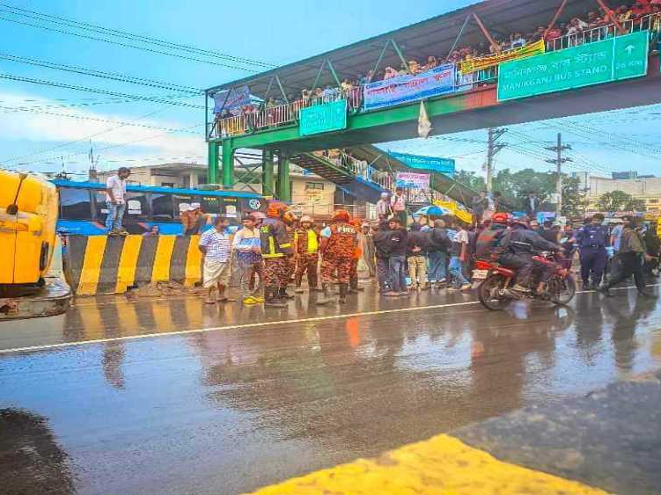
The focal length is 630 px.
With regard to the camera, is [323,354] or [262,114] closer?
[323,354]

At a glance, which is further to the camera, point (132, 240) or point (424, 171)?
point (424, 171)

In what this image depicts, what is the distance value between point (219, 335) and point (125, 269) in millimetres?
5421

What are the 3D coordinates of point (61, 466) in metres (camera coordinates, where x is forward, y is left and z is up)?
(3.56, 1.52, -1.24)

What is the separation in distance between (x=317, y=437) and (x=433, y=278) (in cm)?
1127

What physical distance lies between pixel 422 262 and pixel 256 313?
5.29m

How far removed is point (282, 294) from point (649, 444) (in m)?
8.46

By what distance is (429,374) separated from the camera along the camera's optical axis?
19.5 feet

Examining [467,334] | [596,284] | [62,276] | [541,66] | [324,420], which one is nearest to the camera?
[324,420]

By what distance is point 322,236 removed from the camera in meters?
12.7

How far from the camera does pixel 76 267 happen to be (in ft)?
38.8

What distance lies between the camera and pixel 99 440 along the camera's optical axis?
13.0 ft

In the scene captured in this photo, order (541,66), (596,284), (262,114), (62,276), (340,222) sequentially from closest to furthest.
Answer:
(62,276), (340,222), (596,284), (541,66), (262,114)

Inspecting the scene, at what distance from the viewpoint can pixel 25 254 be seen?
443 centimetres

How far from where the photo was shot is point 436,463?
3.56m

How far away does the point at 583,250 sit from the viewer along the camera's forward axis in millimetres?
14914

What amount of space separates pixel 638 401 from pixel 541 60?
16.2 m

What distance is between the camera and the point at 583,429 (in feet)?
13.8

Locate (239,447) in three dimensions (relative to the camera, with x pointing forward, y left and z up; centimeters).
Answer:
(391, 56, -124)

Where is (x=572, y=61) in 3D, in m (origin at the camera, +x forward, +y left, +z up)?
(18.27, -6.99, 5.37)

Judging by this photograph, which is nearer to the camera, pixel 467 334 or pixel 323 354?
pixel 323 354

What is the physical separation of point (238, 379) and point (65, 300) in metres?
1.70

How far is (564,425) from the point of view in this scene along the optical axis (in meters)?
4.29
